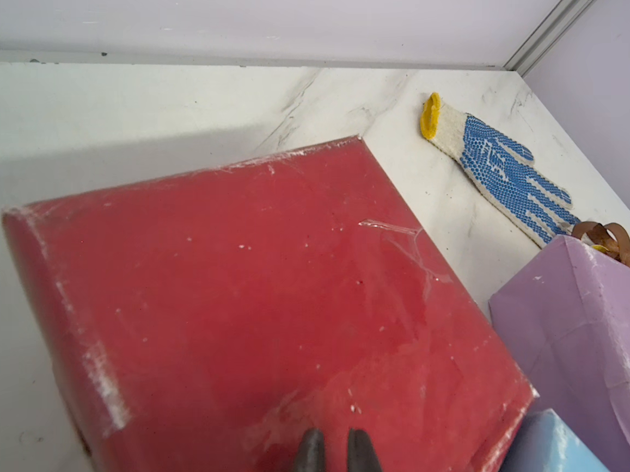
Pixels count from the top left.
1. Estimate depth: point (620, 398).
Point (620, 398) is at a depth of 165 mm.
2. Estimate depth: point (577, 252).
Point (577, 252) is at a depth of 212 mm.
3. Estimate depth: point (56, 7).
Point (56, 7) is at a depth of 232 mm.
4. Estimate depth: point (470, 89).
Point (470, 89) is at a depth of 453 mm.
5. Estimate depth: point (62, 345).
Point (62, 345) is at a depth of 89 mm.
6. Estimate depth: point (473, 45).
Point (473, 45) is at a depth of 509 mm.
